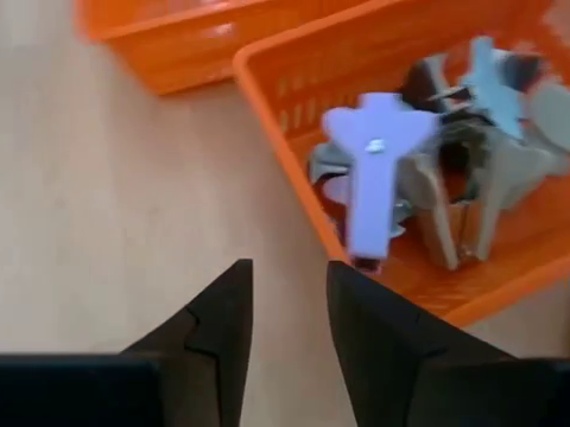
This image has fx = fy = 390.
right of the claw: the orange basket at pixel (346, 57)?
Yes
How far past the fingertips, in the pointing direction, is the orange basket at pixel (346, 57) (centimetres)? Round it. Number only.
7
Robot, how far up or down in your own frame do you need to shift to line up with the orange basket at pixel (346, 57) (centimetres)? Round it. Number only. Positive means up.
6
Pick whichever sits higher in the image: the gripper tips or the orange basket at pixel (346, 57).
The orange basket at pixel (346, 57)
